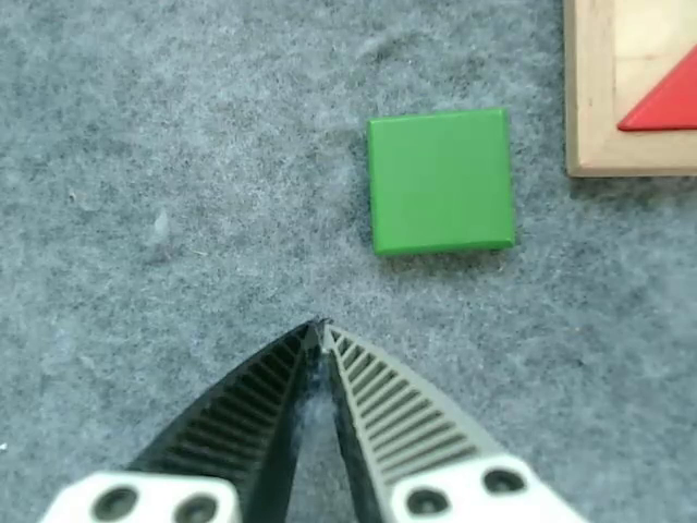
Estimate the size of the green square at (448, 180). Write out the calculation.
Real size ≈ 3.4 cm
Edge pixels: (370, 186), (510, 177)
Size in pixels = sqrt((510 - 370)^2 + (186 - 177)^2) = 140 px
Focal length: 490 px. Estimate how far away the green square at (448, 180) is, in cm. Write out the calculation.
Depth = focal length * real size / size in pixels = 490 * 3.4 / 140 = 11.9 cm
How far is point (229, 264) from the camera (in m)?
0.136
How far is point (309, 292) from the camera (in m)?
0.133
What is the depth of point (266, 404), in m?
0.099
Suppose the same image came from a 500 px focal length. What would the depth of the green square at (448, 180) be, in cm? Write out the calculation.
Depth = focal length * real size / size in pixels = 500 * 3.4 / 140 = 12.1 cm
